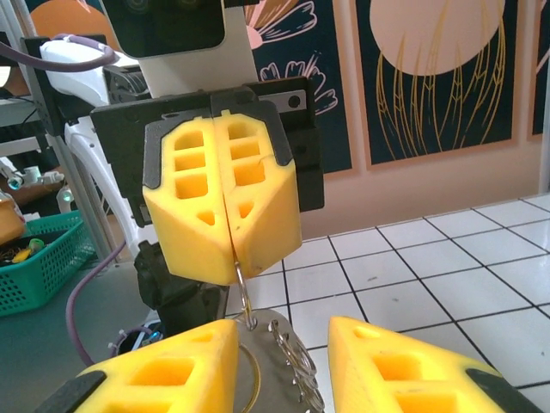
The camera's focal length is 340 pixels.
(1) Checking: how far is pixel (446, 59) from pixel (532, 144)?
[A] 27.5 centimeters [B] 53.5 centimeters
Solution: [A] 27.5 centimeters
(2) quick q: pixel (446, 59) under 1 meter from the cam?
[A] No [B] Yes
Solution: [B] Yes
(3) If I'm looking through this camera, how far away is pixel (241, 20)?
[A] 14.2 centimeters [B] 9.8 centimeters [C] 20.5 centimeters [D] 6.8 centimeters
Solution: [A] 14.2 centimeters
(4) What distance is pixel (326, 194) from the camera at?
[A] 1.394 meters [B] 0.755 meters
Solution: [B] 0.755 meters
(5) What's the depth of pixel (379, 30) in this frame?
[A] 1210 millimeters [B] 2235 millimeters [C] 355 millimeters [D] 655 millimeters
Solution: [D] 655 millimeters
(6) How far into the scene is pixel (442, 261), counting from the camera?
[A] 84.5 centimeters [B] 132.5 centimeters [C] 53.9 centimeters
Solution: [C] 53.9 centimeters
